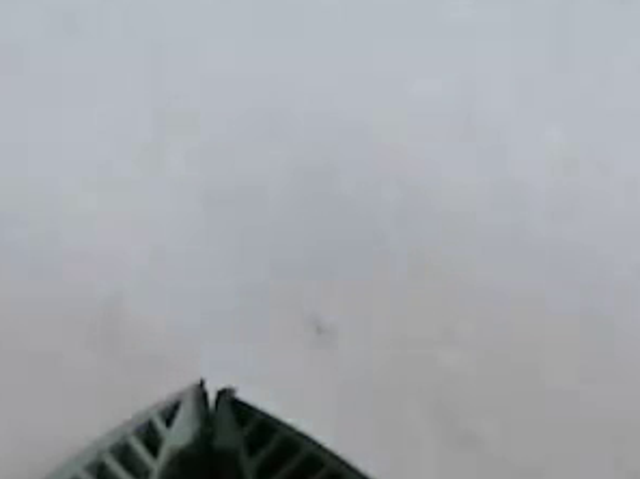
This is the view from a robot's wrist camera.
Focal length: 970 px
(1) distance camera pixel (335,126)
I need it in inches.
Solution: About 6.0 inches.
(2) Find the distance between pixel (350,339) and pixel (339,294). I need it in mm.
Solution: About 7 millimetres.
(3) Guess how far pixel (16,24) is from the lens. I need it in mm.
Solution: About 155 millimetres.
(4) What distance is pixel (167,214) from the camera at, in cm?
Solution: About 15.1 centimetres.
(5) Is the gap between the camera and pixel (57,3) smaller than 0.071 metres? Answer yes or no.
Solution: No.
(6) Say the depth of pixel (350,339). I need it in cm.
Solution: About 14.9 centimetres.
